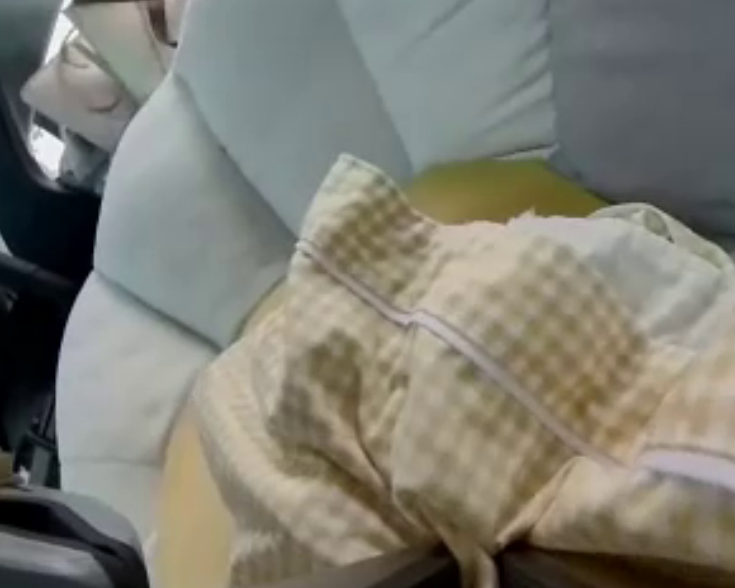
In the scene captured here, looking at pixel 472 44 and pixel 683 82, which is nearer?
pixel 683 82

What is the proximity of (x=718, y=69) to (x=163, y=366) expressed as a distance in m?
0.457

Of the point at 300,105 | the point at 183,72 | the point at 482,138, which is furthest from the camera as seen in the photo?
the point at 183,72

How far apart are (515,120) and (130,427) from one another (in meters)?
0.405

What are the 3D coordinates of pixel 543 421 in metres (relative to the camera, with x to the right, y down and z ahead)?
(0.046, 0.034, 0.091)

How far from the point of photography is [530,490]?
87 millimetres

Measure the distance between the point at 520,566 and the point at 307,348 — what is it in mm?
89

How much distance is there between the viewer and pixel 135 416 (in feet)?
1.134

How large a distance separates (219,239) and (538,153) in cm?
30.8

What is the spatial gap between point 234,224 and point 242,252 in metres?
0.031

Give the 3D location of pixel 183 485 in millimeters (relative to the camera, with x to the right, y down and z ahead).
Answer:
(-148, 139, 274)

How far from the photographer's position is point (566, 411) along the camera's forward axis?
0.090 meters

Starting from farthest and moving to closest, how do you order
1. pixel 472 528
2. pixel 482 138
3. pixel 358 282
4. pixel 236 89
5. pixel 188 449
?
pixel 236 89 > pixel 188 449 > pixel 482 138 > pixel 358 282 > pixel 472 528

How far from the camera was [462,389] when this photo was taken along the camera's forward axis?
99mm

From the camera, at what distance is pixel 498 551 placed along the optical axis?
0.277 feet

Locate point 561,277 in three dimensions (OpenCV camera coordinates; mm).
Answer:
(54, -6, 99)

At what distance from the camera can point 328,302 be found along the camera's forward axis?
0.429 ft

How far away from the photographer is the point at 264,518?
0.387 ft

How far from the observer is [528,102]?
0.214 metres

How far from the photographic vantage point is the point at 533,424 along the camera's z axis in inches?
3.59

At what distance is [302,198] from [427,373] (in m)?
0.294

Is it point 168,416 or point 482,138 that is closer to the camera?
point 482,138

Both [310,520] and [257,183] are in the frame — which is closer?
[310,520]
